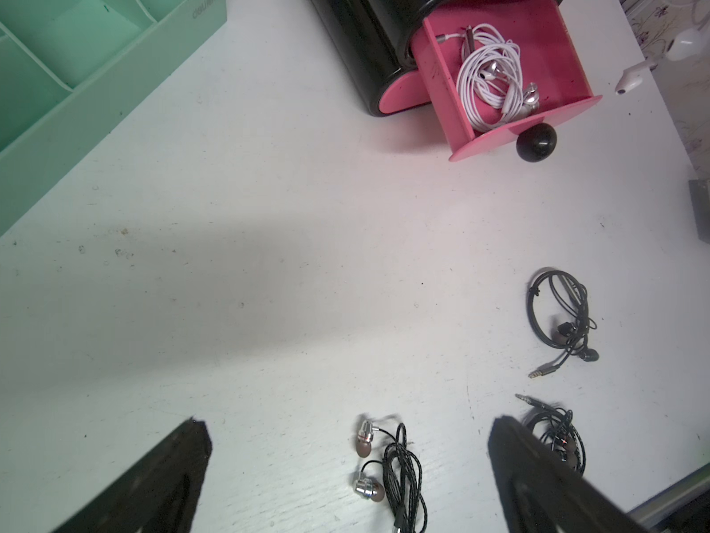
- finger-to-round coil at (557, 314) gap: 32.7cm.
